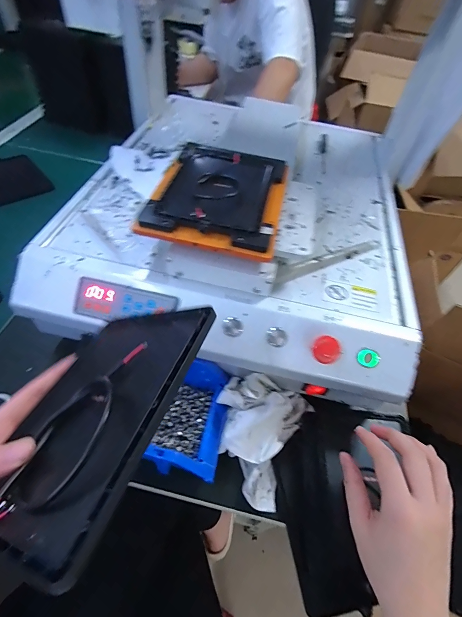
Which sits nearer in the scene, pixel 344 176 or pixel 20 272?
pixel 20 272

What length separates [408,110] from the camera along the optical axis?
61.4 centimetres

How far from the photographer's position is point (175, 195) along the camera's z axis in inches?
14.54

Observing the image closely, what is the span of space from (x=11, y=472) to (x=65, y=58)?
1081 millimetres

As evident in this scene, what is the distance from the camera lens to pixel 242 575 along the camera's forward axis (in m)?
0.954

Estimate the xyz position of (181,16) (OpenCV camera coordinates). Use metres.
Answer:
(-0.069, -0.401, 0.440)

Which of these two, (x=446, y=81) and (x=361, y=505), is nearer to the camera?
(x=361, y=505)

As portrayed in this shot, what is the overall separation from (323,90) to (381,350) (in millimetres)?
2700

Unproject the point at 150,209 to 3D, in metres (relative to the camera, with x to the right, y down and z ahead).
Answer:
(-0.088, -0.107, 0.349)

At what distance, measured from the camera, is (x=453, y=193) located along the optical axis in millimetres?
1315

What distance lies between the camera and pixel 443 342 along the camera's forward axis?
36.51 inches

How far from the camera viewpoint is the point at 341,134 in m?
0.662

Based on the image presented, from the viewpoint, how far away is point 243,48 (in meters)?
1.036

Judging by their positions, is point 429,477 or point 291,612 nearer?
point 429,477

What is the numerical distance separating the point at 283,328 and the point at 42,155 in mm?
814

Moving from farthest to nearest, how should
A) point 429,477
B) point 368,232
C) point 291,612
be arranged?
point 291,612, point 368,232, point 429,477

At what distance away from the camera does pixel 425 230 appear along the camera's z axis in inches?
43.18

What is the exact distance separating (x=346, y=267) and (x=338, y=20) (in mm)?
2627

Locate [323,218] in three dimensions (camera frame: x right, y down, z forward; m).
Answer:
(0.135, -0.131, 0.467)

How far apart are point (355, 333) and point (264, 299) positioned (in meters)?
0.104

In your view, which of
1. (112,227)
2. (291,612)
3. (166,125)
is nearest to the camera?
(112,227)

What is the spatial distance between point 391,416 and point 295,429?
0.412 feet

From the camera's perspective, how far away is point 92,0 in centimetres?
49.9
